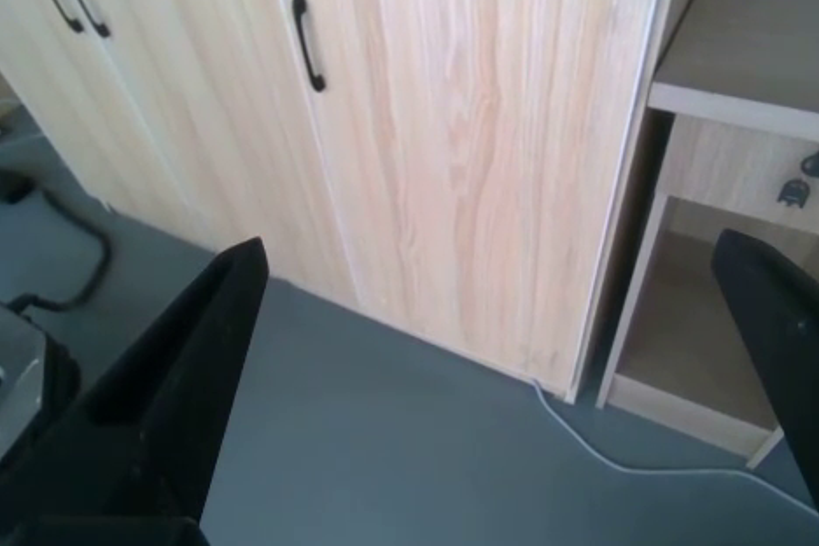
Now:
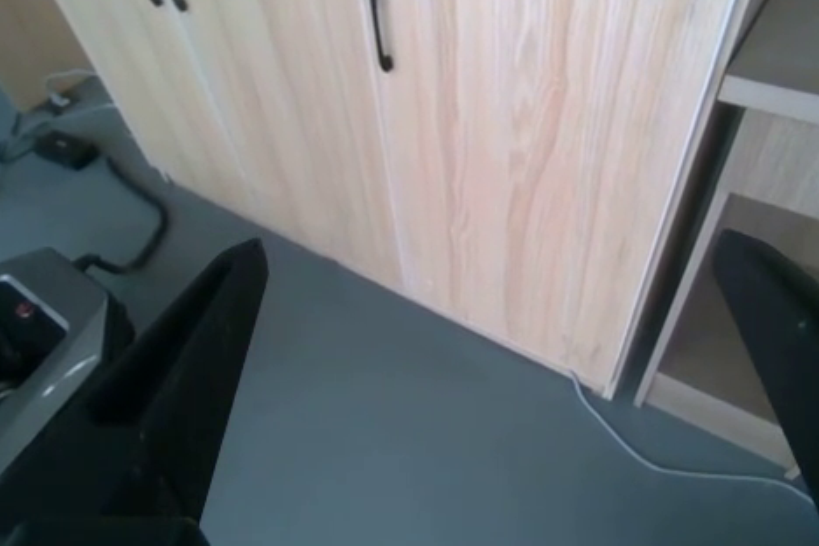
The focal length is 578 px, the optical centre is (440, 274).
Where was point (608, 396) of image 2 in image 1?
[570, 400]
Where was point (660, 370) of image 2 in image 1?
[618, 371]
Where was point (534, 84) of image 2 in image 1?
[467, 98]
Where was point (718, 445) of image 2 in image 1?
[680, 440]
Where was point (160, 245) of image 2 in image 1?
[103, 278]
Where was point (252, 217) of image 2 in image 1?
[199, 242]
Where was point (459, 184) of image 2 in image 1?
[403, 200]
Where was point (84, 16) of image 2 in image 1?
[2, 45]
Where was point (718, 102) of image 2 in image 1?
[648, 109]
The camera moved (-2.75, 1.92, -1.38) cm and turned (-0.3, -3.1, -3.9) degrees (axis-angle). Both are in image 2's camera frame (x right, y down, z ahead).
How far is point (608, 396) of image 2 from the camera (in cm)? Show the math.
Same point in image 1: (570, 400)
Lens distortion: small
With the camera's turn undone = (570, 400) rotated by (0.3, 3.1, 3.9) degrees = (594, 408)
Disparity in x = 594 - 608 = -14 px
Pixels from centre = 594 - 440 = 154 px
Depth = (focal length × move right - pixels from centre × move ahead) / disparity = (578 × (-2.75) - 154 × (-1.38)) / (-14) = (-1589.5 - (-212.52)) / (-14) = -1376.98 / (-14) = 98.4 cm
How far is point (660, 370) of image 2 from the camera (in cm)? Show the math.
Same point in image 1: (618, 371)
Lens distortion: small
With the camera's turn undone = (618, 371) rotated by (0.3, 3.1, 3.9) degrees = (646, 383)
Disparity in x = 646 - 660 = -14 px
Pixels from centre = 646 - 440 = 206 px
Depth = (focal length × move right - pixels from centre × move ahead) / disparity = (578 × (-2.75) - 206 × (-1.38)) / (-14) = (-1589.5 - (-284.28)) / (-14) = -1305.22 / (-14) = 93.2 cm
